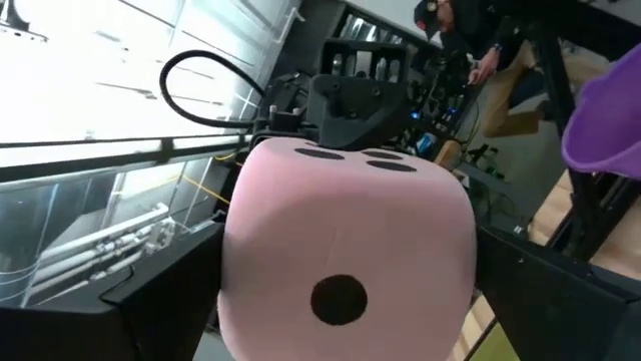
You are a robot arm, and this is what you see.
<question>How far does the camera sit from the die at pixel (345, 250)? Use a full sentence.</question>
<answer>The die at pixel (345, 250) sits 9.1 cm from the camera.</answer>
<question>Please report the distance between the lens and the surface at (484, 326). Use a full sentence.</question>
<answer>The surface at (484, 326) appears at a camera distance of 62.8 cm.</answer>
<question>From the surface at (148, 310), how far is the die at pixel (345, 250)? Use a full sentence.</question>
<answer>The die at pixel (345, 250) lies at a distance from the surface at (148, 310) of about 4.9 cm.</answer>
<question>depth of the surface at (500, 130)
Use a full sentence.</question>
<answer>The surface at (500, 130) appears at a camera distance of 230.3 cm.</answer>
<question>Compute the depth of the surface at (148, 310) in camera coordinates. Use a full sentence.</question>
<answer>Looking through the camera, the surface at (148, 310) is about 6.5 cm away.</answer>
